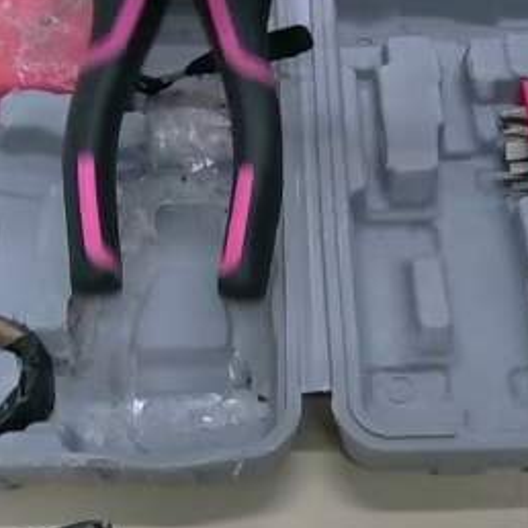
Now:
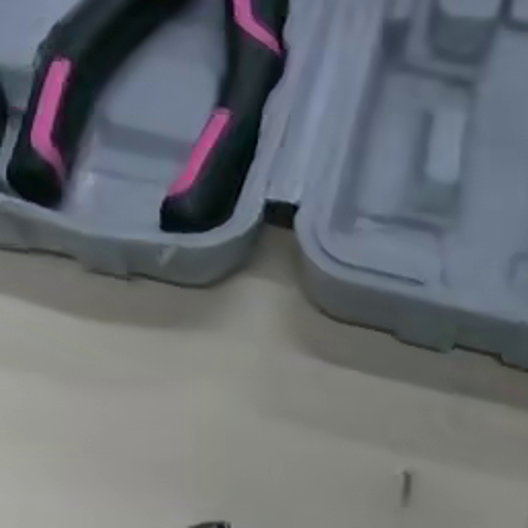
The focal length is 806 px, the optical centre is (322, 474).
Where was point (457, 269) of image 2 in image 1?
[474, 407]
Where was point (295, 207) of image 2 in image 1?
[328, 394]
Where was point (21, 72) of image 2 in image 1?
[58, 330]
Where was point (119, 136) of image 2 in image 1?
[151, 357]
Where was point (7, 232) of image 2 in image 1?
[92, 478]
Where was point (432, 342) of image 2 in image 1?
[470, 473]
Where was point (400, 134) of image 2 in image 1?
[390, 297]
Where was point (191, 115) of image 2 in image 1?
[207, 324]
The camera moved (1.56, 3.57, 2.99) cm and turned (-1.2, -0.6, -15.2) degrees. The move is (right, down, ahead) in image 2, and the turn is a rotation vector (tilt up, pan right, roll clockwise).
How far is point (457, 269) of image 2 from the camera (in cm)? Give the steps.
Match in image 1: (474, 407)
Lens distortion: small
With the camera's turn undone = (474, 407) rotated by (1.2, 0.6, 15.2) degrees = (497, 434)
Disparity in y = 434 - 269 = 165 px
Pixels from centre = 434 - 474 = -40 px
Depth = (focal length · move down - pixels from centre · move ahead) / disparity = (806 · 3.57 - (-40) · 2.99) / 165 = (2877.42 - (-119.6)) / 165 = 2997.02 / 165 = 18.2 cm
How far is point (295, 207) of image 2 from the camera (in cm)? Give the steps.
Match in image 1: (328, 394)
Lens distortion: small
With the camera's turn undone = (328, 394) rotated by (1.2, 0.6, 15.2) degrees = (359, 383)
Disparity in y = 383 - 207 = 176 px
Pixels from centre = 383 - 474 = -91 px
Depth = (focal length · move down - pixels from centre · move ahead) / disparity = (806 · 3.57 - (-91) · 2.99) / 176 = (2877.42 - (-272.09)) / 176 = 3149.51 / 176 = 17.9 cm
